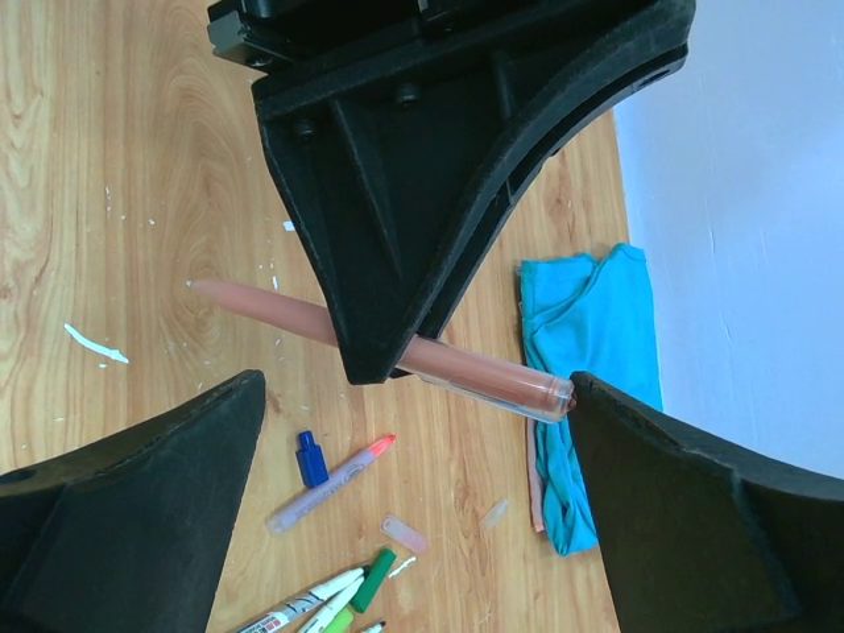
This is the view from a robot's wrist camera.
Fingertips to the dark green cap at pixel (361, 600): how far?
247 mm
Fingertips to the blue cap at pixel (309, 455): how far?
191 mm
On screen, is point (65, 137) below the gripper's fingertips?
no
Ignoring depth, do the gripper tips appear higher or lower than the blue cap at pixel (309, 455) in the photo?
higher
